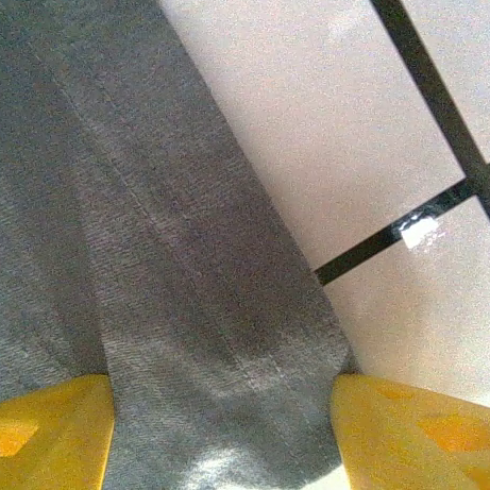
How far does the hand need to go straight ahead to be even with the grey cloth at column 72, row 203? 0.2 in
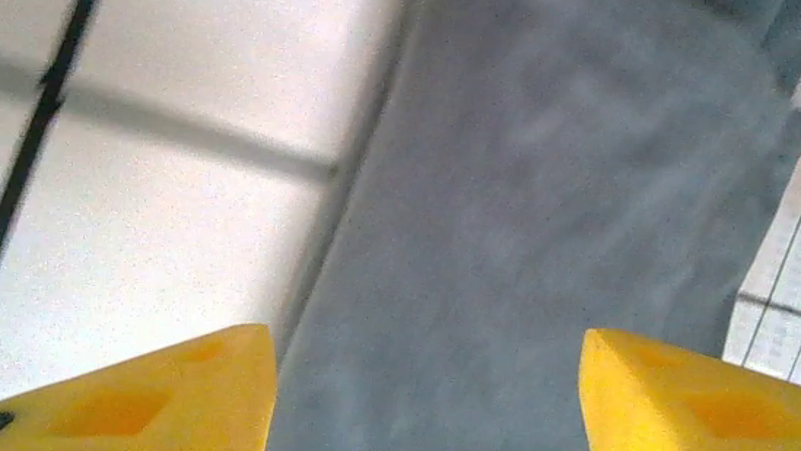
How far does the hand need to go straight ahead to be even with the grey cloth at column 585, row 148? 4.2 in
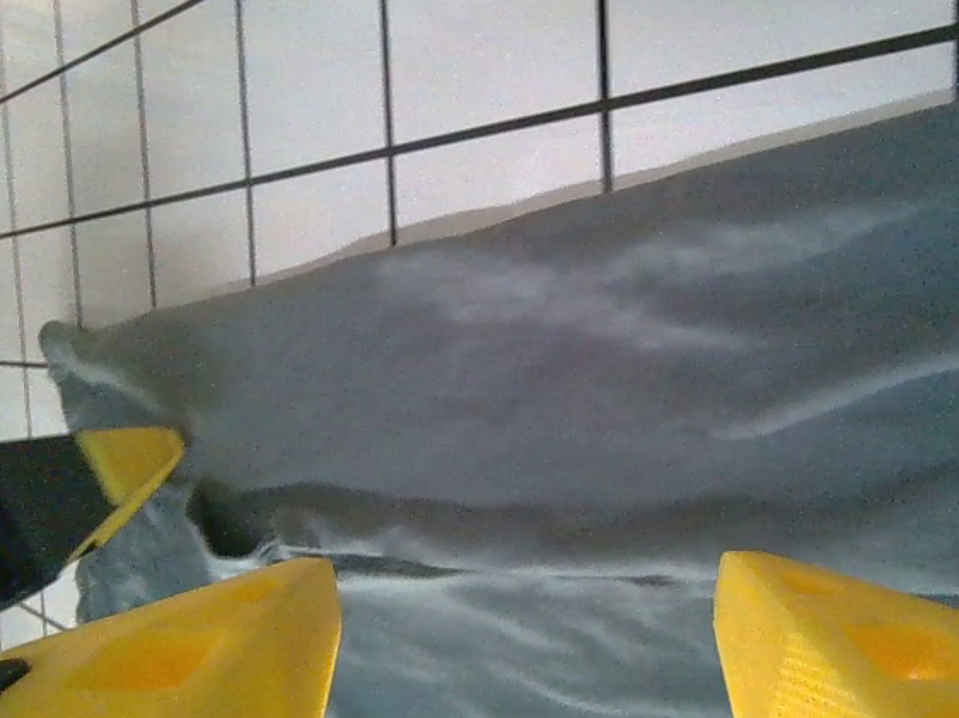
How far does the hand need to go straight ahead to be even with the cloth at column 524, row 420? 5.5 in
